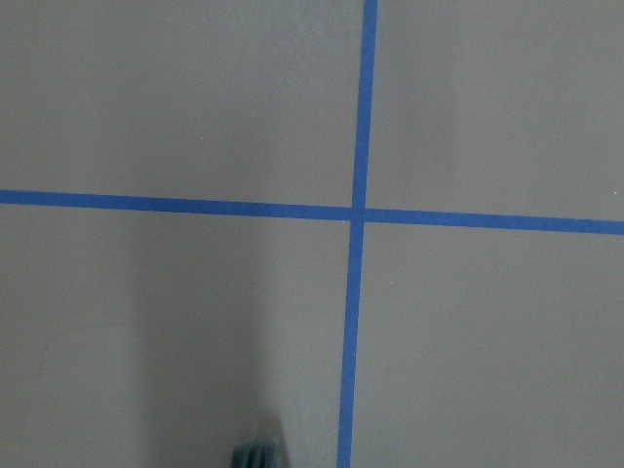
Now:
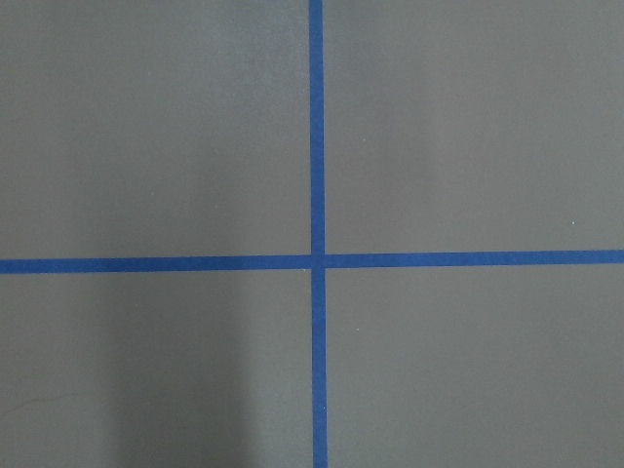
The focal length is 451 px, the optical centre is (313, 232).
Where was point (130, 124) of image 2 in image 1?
[183, 67]
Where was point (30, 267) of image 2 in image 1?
[83, 201]
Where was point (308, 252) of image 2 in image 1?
[349, 204]
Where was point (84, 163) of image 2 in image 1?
[137, 103]
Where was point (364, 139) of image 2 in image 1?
[412, 96]
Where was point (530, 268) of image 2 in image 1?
[568, 235]
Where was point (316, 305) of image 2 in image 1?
[353, 257]
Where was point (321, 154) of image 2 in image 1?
[368, 108]
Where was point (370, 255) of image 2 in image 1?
[410, 212]
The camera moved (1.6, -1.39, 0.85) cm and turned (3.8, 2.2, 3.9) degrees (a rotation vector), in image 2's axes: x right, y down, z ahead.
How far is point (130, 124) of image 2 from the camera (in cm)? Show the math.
In image 1: (183, 67)
Lens distortion: small
With the camera's turn undone = (183, 67) rotated by (-3.8, -2.2, -3.9) degrees = (157, 108)
Parallax in x = 157 - 130 = 27 px
Pixels from centre = 157 - 313 = -156 px
Depth = (focal length × move right - pixels from centre × move ahead) / parallax = (451 × 1.6 - (-156) × 0.85) / 27 = (721.6 - (-132.6)) / 27 = 854.2 / 27 = 31.6 cm
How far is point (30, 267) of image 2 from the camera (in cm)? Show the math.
In image 1: (83, 201)
Lens distortion: small
With the camera's turn undone = (83, 201) rotated by (-3.8, -2.2, -3.9) degrees = (60, 247)
Parallax in x = 60 - 30 = 30 px
Pixels from centre = 60 - 313 = -253 px
Depth = (focal length × move right - pixels from centre × move ahead) / parallax = (451 × 1.6 - (-253) × 0.85) / 30 = (721.6 - (-215.05)) / 30 = 936.65 / 30 = 31.2 cm
